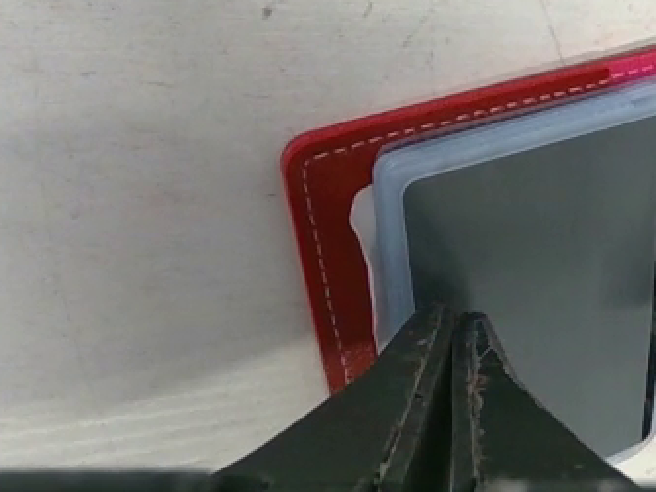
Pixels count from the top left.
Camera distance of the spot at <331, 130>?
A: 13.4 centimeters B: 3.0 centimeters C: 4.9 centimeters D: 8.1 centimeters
A
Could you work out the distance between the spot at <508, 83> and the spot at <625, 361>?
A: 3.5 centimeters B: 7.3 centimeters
B
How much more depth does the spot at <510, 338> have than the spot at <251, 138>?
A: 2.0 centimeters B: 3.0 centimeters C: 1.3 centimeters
B
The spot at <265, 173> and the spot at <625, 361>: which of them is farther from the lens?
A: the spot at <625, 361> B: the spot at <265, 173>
A
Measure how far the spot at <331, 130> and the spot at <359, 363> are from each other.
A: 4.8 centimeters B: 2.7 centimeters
A
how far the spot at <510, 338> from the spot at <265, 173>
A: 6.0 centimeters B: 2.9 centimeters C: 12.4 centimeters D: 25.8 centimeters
A
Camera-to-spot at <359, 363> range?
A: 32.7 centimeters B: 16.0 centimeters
B
